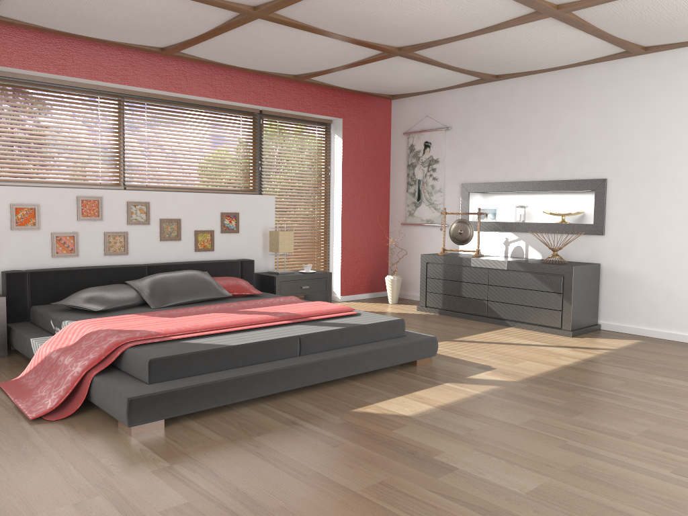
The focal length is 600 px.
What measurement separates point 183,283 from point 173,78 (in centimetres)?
199

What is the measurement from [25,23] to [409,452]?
402 cm

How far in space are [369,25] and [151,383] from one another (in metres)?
2.76

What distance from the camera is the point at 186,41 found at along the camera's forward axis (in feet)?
15.4

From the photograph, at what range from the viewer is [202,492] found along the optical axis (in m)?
2.19

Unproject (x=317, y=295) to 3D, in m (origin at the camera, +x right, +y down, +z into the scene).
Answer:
(-0.28, 0.39, 6.22)

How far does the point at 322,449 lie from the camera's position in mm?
2611

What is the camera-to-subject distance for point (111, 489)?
87.0 inches

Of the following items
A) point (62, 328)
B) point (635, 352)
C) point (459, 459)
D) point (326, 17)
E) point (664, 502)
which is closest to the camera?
point (664, 502)

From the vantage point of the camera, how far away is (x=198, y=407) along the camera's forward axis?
293 centimetres

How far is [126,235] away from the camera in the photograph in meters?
5.10

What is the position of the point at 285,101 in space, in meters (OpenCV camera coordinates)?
(-0.61, -1.64, 6.25)

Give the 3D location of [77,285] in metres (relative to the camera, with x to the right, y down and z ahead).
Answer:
(-2.09, 0.21, 4.69)

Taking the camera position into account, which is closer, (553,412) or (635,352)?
(553,412)

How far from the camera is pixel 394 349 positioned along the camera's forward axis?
3845mm

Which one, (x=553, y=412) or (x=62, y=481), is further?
(x=553, y=412)

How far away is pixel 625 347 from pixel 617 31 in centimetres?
239

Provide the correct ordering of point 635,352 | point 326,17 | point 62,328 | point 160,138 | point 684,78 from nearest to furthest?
point 62,328
point 326,17
point 635,352
point 684,78
point 160,138

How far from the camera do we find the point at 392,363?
3.84 meters

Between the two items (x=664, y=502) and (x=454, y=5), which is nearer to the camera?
(x=664, y=502)

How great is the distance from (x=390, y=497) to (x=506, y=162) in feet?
15.2

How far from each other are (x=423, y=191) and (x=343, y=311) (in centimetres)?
312

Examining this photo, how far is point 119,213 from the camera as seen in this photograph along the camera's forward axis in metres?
5.06
